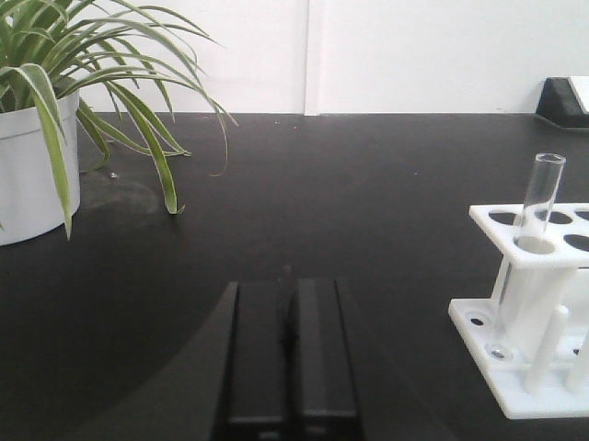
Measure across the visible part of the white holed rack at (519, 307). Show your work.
Physical size ≈ 13.8 cm
Opposite edges: (519, 205), (519, 418)
Size in the image = 418 - 205 = 213 px
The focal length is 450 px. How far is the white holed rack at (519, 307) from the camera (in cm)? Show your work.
Depth = focal length * physical size / size in the image = 450 * 13.8 / 213 = 29.2 cm
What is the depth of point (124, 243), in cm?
44.0
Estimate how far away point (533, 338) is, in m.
0.300
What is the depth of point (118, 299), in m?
0.367
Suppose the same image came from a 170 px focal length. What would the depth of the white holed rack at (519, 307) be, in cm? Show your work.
Depth = focal length * physical size / size in the image = 170 * 13.8 / 213 = 11.0 cm
